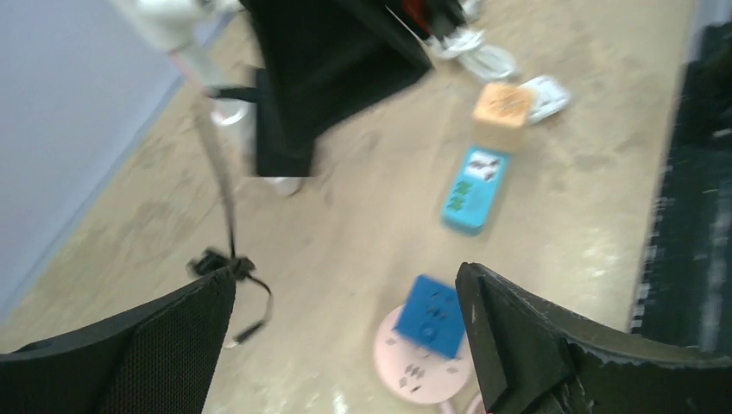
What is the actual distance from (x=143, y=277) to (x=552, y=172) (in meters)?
0.55

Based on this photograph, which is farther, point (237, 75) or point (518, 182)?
point (237, 75)

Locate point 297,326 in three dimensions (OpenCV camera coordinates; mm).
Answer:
(-87, 136, 433)

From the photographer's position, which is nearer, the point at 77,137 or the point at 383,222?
the point at 383,222

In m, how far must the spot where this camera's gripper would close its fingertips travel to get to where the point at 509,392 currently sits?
0.07

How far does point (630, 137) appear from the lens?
471mm

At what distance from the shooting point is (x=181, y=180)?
0.54 metres

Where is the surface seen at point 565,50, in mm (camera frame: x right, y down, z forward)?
(284, -234, 538)

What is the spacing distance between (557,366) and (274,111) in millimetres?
129

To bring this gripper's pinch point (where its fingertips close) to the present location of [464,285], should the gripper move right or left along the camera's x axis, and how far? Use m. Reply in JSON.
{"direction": "right", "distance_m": 0.043}

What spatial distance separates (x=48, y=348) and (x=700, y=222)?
554 millimetres

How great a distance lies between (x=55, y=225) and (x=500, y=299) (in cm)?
66.1

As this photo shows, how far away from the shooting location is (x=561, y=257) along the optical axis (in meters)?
0.42

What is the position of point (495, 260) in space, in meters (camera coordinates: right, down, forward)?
(0.144, 0.058, 0.433)

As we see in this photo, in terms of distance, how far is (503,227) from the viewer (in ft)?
1.47

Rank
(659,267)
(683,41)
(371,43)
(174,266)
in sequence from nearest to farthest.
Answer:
(371,43)
(659,267)
(174,266)
(683,41)

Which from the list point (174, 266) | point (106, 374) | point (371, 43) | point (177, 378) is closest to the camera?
point (106, 374)

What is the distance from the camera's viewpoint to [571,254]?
0.42 m

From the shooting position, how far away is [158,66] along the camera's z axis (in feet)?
1.98

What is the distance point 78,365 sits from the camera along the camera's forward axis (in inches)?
2.55

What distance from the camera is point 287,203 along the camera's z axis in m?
0.50

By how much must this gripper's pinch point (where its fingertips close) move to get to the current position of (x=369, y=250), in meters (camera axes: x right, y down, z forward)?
(0.006, 0.025, 0.309)

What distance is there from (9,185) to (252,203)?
30.8cm

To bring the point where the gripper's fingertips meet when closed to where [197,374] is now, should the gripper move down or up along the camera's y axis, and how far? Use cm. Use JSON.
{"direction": "down", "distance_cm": 2.5}

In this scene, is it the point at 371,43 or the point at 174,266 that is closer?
the point at 371,43

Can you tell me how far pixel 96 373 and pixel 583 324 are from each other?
10.3 cm

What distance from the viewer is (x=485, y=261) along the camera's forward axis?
1.422ft
